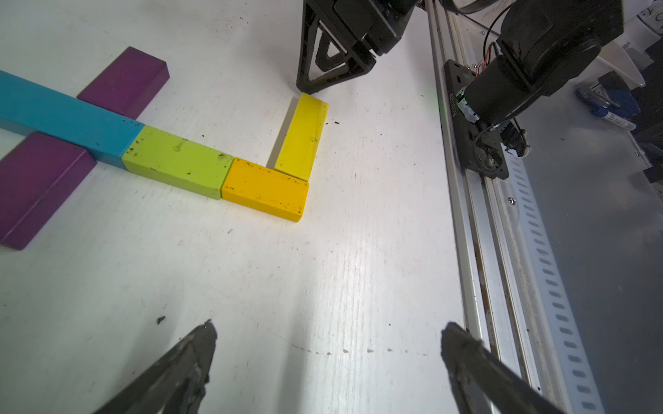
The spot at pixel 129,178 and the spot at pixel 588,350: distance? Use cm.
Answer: 42.7 centimetres
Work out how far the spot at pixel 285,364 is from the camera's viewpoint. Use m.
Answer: 0.143 metres
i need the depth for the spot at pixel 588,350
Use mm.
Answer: 229 millimetres
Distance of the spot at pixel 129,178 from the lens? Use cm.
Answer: 15.7 centimetres
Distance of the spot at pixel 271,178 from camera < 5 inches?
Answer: nope
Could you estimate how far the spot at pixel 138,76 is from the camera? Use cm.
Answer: 17.5 centimetres
